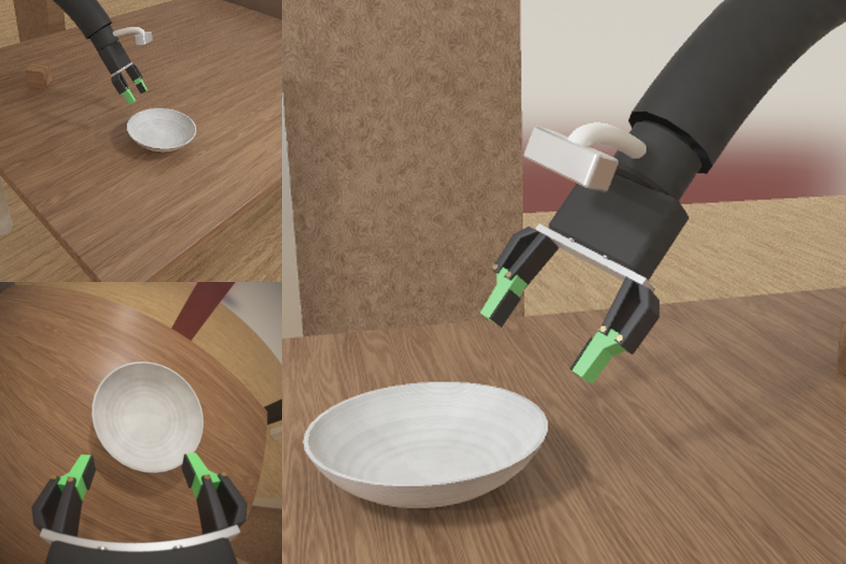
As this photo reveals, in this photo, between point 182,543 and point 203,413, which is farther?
point 203,413

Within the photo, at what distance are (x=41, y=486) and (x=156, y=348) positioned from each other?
0.349 meters

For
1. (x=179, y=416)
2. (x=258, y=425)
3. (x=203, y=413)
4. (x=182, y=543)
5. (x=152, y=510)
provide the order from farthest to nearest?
(x=258, y=425), (x=203, y=413), (x=179, y=416), (x=152, y=510), (x=182, y=543)

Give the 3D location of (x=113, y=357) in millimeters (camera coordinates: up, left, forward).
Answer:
(129, 55, 256)

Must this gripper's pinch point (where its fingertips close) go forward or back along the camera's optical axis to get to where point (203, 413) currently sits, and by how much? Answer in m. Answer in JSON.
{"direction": "forward", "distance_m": 0.147}

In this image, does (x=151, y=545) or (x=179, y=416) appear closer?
(x=151, y=545)

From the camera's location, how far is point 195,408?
23.0 cm

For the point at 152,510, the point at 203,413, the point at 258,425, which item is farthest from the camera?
the point at 258,425

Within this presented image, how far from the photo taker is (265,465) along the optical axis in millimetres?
1230

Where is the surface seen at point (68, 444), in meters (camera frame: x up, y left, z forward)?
(-0.032, 0.110, 0.196)

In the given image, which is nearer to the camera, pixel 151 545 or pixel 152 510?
pixel 151 545

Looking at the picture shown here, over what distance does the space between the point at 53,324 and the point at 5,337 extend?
148mm

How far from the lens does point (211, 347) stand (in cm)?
148.2

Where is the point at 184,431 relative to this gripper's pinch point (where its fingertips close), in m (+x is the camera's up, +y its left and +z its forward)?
(0.023, -0.076, 0.105)

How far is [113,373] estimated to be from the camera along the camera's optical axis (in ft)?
0.664

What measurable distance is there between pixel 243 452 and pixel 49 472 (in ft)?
1.305

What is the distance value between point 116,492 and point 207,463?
0.568 feet

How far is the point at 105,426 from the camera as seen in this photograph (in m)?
0.197

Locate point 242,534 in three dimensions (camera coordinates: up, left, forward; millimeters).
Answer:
(-1112, -1006, 852)

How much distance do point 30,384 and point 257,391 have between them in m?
2.348

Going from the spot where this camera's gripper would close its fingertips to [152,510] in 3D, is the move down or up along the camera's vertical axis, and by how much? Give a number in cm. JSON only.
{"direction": "down", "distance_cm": 10.3}

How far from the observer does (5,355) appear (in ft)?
0.645

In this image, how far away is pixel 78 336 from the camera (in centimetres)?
25.2

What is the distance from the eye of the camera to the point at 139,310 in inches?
53.61

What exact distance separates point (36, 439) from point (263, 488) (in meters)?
2.045

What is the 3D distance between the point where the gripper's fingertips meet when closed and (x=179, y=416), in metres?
0.144

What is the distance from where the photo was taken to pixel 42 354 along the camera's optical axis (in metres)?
0.221
